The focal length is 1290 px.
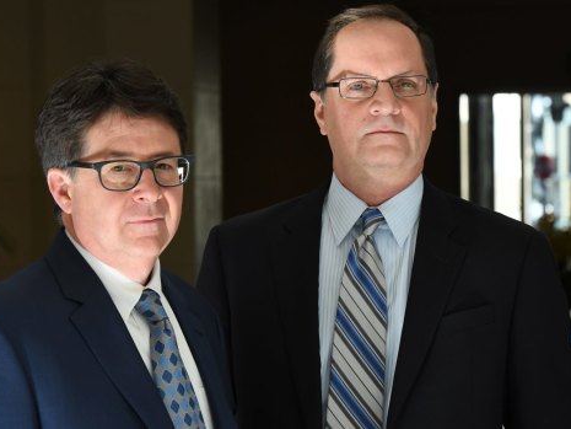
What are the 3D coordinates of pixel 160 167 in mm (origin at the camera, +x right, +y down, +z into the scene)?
(-177, -66, 1831)

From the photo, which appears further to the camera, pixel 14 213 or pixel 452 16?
pixel 452 16

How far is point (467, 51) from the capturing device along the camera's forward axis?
1021 centimetres

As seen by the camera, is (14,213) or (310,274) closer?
(310,274)

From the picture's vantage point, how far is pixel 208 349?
2.07 metres

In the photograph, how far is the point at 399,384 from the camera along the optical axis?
7.41ft

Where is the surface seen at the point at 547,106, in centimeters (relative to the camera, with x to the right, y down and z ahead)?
(264, -109, 1300)

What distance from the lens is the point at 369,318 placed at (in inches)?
90.8

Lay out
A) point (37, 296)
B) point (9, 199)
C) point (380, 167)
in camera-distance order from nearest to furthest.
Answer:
1. point (37, 296)
2. point (380, 167)
3. point (9, 199)

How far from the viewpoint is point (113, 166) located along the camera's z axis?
1.78m

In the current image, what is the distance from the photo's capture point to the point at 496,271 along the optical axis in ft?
7.68

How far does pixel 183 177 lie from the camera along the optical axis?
1.88 meters

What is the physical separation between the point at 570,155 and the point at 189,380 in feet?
39.1

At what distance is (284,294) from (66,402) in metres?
0.76

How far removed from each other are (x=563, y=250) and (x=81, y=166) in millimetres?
6113

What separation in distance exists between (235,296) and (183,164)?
63 centimetres

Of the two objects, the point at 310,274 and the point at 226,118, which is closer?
the point at 310,274

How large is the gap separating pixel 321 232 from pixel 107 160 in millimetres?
749

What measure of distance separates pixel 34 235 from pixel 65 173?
523 centimetres

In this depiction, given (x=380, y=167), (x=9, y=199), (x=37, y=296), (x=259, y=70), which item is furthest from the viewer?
(x=259, y=70)

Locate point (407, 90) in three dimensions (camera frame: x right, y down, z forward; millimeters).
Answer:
(218, -222, 2317)

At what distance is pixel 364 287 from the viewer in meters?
2.32

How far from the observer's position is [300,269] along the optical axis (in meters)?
2.41
